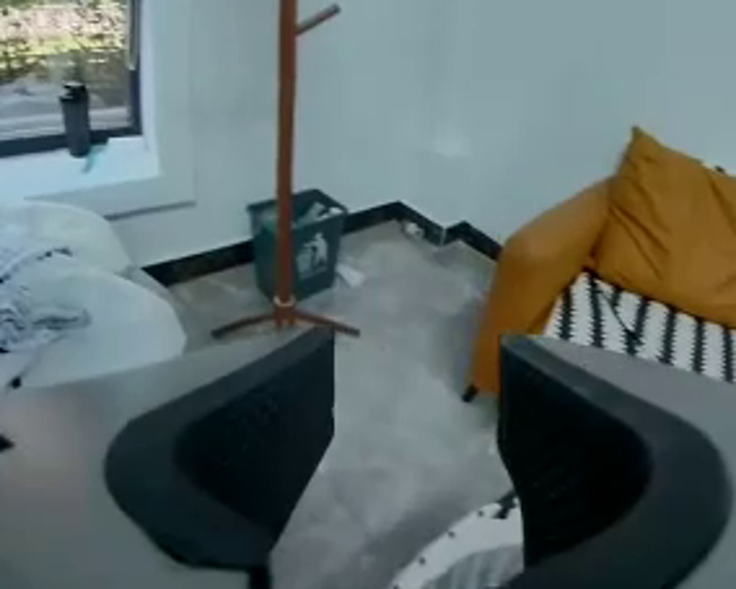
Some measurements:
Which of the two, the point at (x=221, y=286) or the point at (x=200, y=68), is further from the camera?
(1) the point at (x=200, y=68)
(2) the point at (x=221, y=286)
(2) the point at (x=221, y=286)
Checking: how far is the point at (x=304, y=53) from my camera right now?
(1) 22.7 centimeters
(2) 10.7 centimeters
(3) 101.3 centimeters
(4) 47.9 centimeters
(3) 101.3 centimeters
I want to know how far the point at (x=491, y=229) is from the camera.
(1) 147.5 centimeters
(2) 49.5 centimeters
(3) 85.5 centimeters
(1) 147.5 centimeters
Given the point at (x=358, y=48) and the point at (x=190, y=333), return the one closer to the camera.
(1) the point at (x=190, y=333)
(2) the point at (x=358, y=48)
(1) the point at (x=190, y=333)
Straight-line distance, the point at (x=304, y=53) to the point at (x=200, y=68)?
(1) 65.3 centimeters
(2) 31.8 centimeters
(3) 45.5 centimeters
(2) 31.8 centimeters
